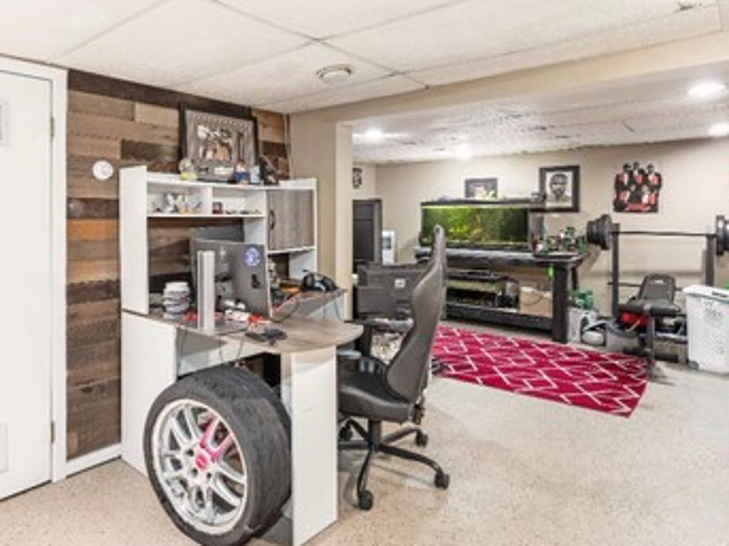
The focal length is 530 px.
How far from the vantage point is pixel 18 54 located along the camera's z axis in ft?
7.93

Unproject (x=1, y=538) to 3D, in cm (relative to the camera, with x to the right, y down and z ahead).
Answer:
(-167, 120, 235)

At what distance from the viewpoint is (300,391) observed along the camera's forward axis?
2.34m

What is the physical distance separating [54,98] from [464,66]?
7.42 feet

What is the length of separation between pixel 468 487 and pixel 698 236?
4.82 meters

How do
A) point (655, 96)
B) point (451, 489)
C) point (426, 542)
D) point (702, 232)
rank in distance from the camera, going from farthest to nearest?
point (702, 232), point (655, 96), point (451, 489), point (426, 542)

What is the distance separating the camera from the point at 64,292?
2.81 metres

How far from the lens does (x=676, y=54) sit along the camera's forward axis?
8.37ft

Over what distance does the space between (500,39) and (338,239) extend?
1940mm

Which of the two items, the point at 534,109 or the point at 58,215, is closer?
the point at 58,215

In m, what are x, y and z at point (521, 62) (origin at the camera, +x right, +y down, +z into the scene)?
(0.83, -1.15, 2.85)

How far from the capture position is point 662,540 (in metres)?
2.59

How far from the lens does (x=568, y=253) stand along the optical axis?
644cm

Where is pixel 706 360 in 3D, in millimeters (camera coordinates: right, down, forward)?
(3046, 746, 5170)

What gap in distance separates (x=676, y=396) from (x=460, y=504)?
2620mm

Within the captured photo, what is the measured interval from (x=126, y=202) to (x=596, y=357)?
4.64 metres

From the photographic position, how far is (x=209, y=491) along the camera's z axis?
8.00ft

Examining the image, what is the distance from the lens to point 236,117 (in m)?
3.67

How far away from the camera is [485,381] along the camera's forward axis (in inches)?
187

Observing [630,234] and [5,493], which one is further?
[630,234]

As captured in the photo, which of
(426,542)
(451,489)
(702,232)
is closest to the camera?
(426,542)

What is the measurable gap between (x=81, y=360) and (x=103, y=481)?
2.21 feet
